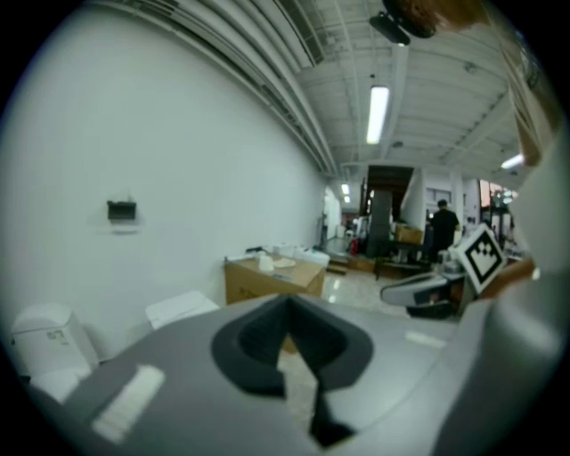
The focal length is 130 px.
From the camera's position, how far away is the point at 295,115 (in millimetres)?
1583

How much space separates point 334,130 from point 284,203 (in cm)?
182.2

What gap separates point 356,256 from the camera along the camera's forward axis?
3.208 meters

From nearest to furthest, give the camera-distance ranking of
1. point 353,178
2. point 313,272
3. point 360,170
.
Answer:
point 313,272, point 360,170, point 353,178

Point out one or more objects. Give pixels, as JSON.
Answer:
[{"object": "long ceiling light", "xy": [377, 113]}]

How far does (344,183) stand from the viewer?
15.352 feet

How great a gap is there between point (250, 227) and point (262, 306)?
1441mm

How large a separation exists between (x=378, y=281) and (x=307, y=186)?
8.298 ft

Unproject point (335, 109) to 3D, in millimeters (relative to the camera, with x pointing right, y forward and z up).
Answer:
(783, 1633, 1913)

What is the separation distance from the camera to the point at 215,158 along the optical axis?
0.986 m

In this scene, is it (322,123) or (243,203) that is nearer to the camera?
(243,203)

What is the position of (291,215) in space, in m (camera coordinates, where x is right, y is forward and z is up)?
(0.100, 2.341, 0.234)

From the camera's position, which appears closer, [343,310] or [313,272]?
[343,310]

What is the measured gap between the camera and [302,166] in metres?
2.539

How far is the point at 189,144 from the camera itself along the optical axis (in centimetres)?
76.2

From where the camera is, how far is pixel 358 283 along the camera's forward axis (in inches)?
89.15

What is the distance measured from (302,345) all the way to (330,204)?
5029mm

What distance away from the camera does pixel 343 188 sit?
4827 millimetres
